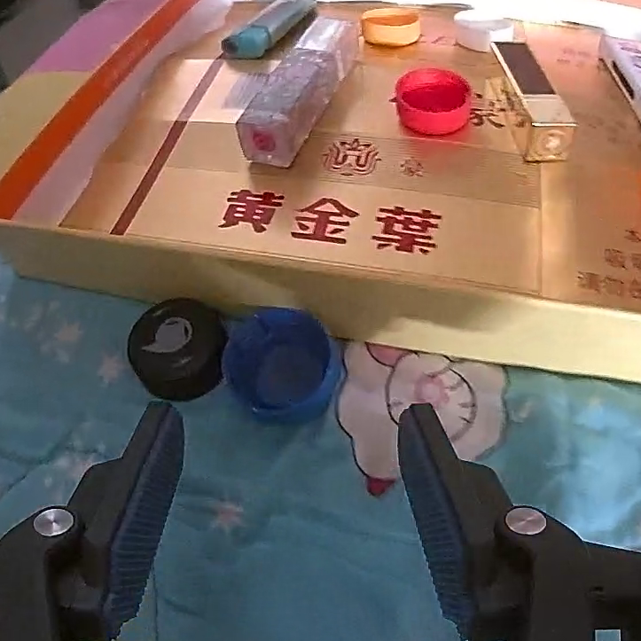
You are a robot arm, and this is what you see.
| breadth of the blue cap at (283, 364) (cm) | 2.9 |
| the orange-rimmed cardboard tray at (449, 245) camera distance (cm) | 17.1 |
